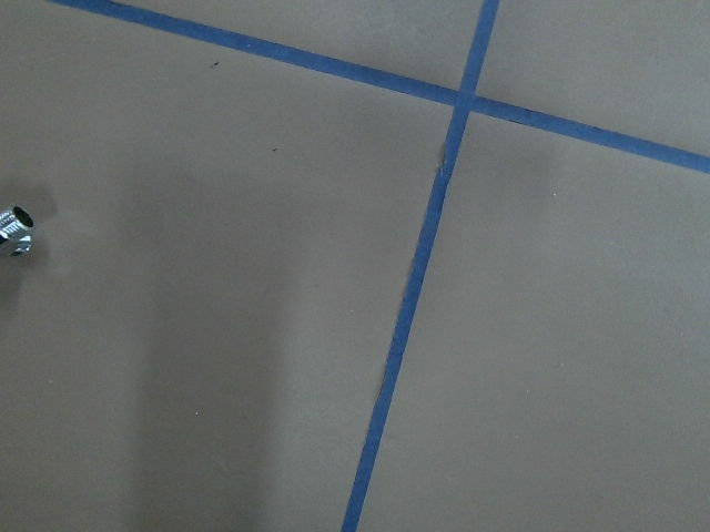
From this vantage point, how far off is the spot at (74,413) (millimetres)?
342
Checking: how far is the spot at (186,454) from my camera right now (millimetres)?
346
How far is the spot at (183,40) from me, looking through this camera (millimetres)?
326
Tell me the distance from the viewpoint to the spot at (514,207). [millimetres]
338
The spot at (91,497) is how far from the camera (millimetres)?
346
Any idea how far the spot at (514,207) is from the spot at (183,40) (millimetres)?
239
Need depth of the spot at (3,494) from the camera. [millimetres]
345
Is the spot at (74,513) out past 860 millimetres from the camera?
no
